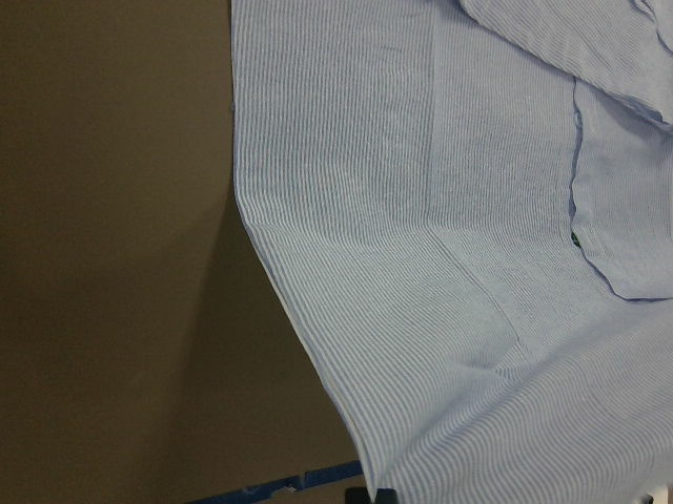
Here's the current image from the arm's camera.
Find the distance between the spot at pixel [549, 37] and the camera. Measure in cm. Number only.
36.1
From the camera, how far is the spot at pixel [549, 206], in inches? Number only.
14.6
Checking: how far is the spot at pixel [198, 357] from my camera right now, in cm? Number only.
25.9
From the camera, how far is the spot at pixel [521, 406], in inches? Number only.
9.9
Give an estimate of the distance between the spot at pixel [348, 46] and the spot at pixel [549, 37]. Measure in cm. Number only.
17.2
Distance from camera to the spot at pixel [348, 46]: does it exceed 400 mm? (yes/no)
no
